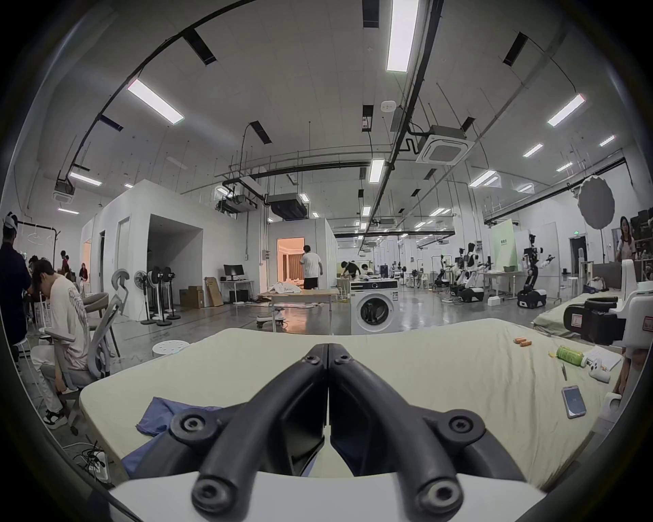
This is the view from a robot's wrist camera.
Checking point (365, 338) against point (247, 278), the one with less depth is point (365, 338).
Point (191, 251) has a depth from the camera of 5.0 m.
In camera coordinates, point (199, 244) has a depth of 5.0 m.
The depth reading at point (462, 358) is 0.6 m.
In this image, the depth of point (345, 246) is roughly 8.9 m.
